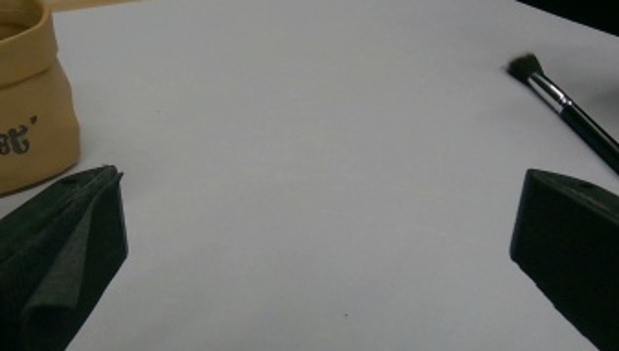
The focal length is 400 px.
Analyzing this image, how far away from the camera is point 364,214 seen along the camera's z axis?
21.6 cm

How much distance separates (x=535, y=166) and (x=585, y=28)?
1.101 ft

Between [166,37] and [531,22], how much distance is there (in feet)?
1.39

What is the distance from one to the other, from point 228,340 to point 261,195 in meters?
0.08

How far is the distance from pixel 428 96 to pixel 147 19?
0.26 metres

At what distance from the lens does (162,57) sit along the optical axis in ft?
1.00

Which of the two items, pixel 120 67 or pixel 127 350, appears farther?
pixel 120 67

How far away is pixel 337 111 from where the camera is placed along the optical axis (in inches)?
11.19

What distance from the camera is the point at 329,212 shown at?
0.21 metres

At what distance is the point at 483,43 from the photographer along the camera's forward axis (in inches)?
16.42

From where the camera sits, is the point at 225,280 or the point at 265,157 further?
the point at 265,157

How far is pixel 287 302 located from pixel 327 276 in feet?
0.08

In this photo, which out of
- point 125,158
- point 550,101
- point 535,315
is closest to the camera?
point 535,315

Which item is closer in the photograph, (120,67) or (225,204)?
(225,204)

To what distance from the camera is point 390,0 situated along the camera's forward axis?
475 mm

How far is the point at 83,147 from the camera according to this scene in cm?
21.7

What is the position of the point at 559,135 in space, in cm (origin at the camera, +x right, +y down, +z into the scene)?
(18.3, -3.0, 30.4)

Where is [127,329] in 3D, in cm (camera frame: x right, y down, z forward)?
(-7.0, 5.9, 15.0)

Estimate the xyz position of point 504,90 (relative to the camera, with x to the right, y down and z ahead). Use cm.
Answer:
(16.3, -7.1, 34.5)

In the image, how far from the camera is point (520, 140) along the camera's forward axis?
291 mm

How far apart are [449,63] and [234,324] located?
309 mm

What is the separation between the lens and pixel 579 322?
0.256ft

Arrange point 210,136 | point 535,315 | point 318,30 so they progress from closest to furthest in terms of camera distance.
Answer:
point 535,315, point 210,136, point 318,30
